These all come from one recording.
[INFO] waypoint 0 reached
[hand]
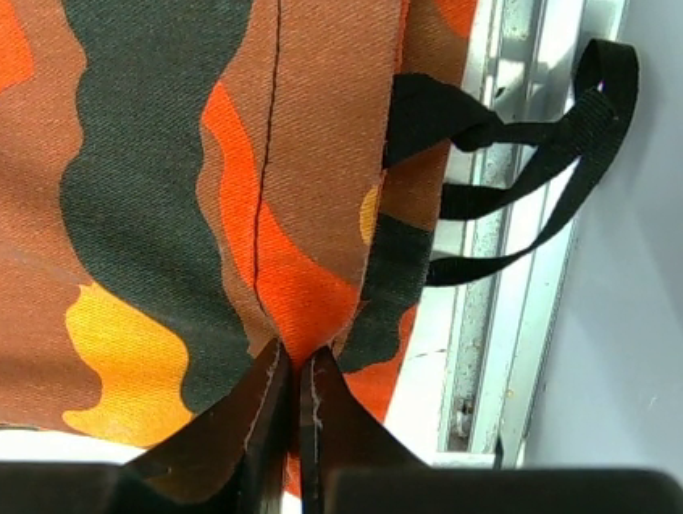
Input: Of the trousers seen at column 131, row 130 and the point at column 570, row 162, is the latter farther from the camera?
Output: yes
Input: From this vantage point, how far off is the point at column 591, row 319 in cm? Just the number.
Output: 20.8
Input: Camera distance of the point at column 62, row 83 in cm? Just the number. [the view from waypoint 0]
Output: 14.1
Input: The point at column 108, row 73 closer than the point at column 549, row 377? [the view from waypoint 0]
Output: yes
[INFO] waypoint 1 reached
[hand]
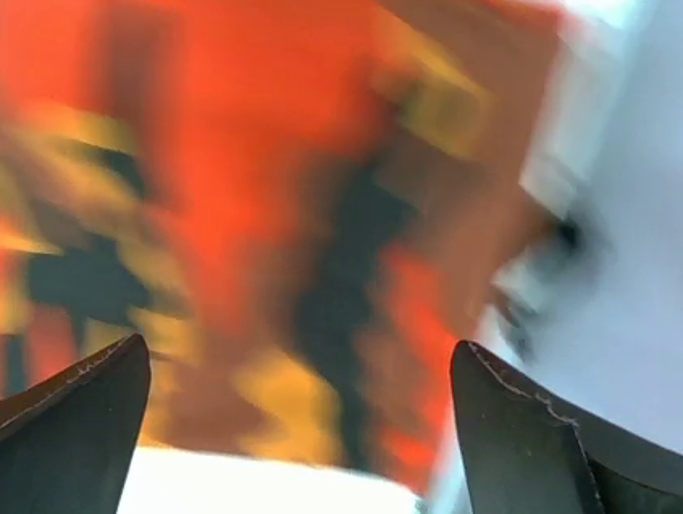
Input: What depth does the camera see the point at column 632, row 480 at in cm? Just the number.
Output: 7.1
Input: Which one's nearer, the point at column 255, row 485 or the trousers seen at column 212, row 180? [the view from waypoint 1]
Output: trousers seen at column 212, row 180
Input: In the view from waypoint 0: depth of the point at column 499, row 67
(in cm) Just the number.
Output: 17.2
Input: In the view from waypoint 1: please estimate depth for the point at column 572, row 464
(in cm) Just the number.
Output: 8.1
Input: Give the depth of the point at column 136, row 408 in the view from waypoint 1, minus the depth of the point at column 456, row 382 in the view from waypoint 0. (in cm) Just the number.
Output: -10.2
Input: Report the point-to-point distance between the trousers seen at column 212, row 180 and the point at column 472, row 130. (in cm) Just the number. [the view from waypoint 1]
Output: 8.9
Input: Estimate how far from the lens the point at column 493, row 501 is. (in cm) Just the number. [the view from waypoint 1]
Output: 11.5
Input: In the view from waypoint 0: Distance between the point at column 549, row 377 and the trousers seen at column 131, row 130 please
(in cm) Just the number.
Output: 18.4
